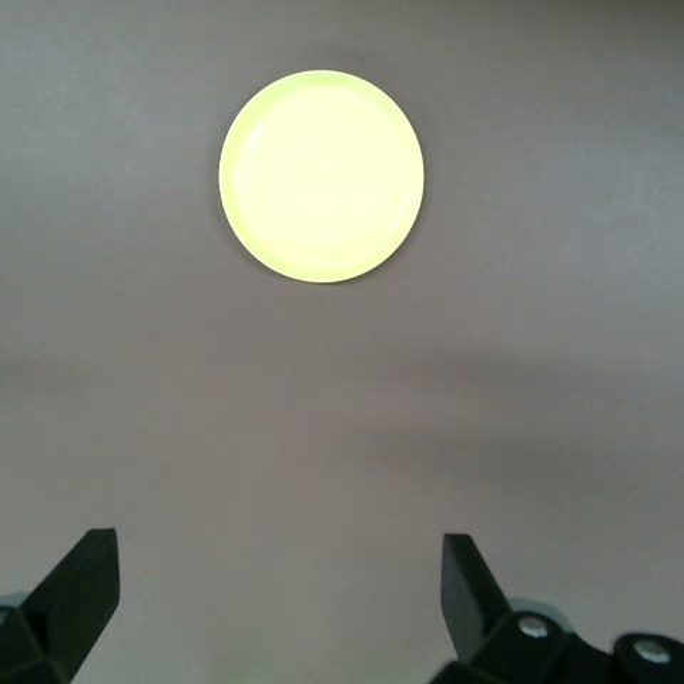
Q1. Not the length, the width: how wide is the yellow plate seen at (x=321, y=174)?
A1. Approx. 185 millimetres

